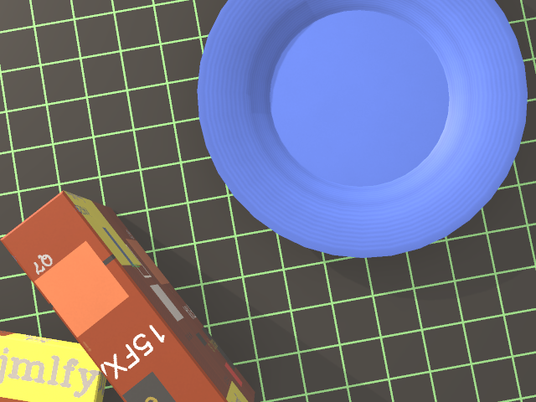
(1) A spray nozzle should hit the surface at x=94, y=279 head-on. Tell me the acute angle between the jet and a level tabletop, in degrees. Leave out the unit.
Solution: 90
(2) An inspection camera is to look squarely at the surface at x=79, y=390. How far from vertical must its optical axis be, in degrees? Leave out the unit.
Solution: 0
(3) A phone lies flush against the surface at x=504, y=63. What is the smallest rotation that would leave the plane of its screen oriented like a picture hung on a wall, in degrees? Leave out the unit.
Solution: 76
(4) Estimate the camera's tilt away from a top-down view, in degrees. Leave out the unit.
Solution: 5
